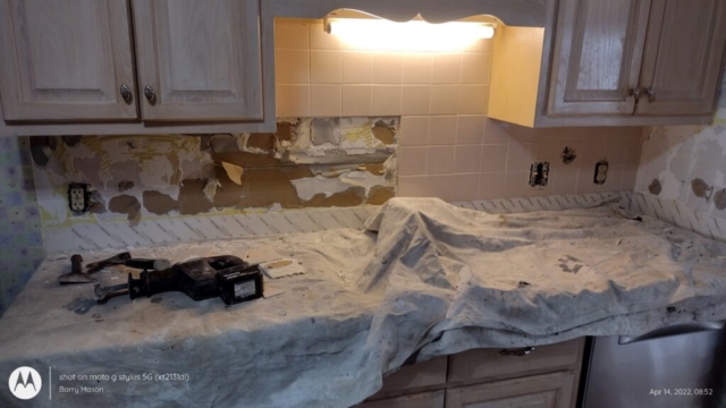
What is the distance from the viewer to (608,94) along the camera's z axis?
68.4 inches

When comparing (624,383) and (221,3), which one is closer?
(221,3)

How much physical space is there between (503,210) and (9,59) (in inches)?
71.9

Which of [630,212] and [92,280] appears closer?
[92,280]

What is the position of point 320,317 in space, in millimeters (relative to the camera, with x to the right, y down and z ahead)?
(-117, 312, 1332)

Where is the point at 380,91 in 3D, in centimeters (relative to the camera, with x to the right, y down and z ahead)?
(7, -44, 189)

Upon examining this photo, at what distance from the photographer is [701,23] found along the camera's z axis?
174cm

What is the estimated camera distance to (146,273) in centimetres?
143

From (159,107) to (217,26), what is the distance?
0.28 metres

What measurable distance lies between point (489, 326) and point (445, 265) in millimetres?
268

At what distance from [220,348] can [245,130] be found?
646 millimetres

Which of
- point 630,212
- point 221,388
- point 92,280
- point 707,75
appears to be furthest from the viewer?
point 630,212

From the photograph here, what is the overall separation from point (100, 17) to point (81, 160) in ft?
1.90

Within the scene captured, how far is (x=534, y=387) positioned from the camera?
5.27 ft

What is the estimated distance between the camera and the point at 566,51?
1649 mm

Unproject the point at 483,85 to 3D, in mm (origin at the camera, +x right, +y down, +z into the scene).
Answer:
(496, -486, 1995)

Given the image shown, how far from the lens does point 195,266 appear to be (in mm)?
1477

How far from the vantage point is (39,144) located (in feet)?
5.39

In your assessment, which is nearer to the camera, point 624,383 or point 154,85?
point 154,85

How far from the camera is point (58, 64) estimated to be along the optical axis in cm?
132

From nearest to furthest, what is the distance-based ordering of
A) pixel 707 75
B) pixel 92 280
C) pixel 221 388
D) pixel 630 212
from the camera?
pixel 221 388 → pixel 92 280 → pixel 707 75 → pixel 630 212

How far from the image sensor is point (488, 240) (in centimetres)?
176

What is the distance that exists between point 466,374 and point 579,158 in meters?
1.19
